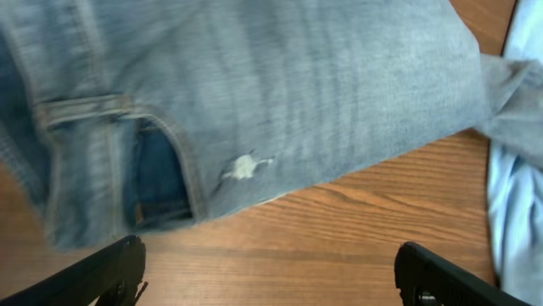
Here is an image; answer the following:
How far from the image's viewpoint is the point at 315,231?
281 millimetres

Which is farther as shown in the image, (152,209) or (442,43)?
(442,43)

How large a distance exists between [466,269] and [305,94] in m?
0.36

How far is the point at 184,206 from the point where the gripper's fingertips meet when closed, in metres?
0.15

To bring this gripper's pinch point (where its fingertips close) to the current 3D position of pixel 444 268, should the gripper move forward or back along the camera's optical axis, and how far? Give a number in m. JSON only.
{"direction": "back", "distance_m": 0.024}

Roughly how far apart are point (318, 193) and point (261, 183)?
0.209 ft

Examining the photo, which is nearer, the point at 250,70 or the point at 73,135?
the point at 73,135

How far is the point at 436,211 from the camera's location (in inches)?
13.70

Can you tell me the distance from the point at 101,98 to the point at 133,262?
0.15 m

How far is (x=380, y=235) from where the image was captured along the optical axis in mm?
317

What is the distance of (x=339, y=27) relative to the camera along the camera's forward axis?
0.837ft

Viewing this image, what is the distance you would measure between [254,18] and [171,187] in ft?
0.50

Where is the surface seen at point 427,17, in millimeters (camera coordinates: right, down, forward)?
(162, -142, 286)

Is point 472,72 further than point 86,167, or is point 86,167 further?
point 472,72

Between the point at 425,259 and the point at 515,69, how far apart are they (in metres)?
0.40

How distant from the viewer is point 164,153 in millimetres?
213

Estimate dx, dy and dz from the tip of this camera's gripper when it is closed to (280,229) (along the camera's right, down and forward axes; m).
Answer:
(0.009, 0.040, 0.171)

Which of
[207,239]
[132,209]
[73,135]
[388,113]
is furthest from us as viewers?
[388,113]

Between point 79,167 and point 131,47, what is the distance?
9.3 cm

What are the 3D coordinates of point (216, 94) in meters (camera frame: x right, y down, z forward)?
(-0.044, -0.047, 0.221)

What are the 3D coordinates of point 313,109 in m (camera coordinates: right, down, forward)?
(0.038, -0.041, 0.253)

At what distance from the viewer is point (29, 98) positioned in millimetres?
179

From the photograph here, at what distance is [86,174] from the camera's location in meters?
0.19

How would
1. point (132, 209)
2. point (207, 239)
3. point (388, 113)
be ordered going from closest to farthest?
point (132, 209) < point (207, 239) < point (388, 113)

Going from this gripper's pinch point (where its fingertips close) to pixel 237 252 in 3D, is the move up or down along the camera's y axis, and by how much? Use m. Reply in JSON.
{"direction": "down", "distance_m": 0.057}

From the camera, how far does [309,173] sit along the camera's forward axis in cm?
26.8

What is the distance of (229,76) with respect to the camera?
223mm
